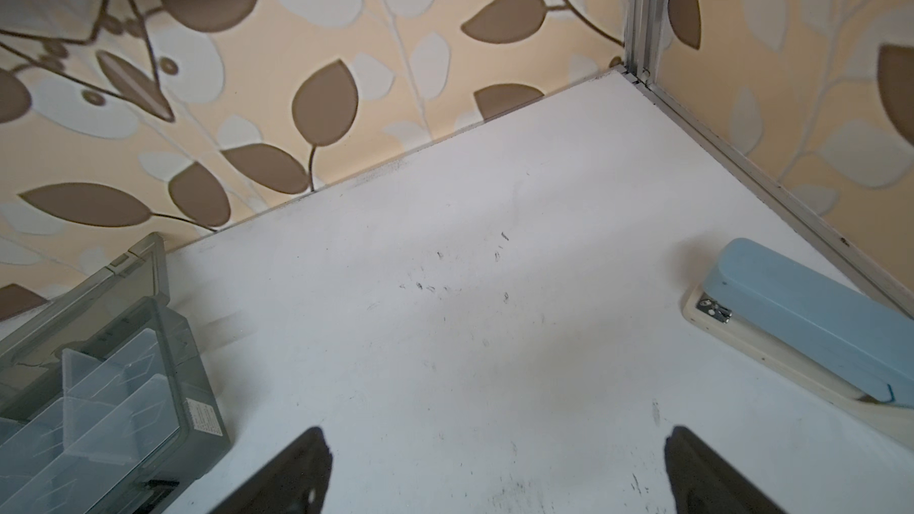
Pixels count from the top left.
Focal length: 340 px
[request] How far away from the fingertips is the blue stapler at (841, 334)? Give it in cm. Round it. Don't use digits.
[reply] Twenty-one centimetres
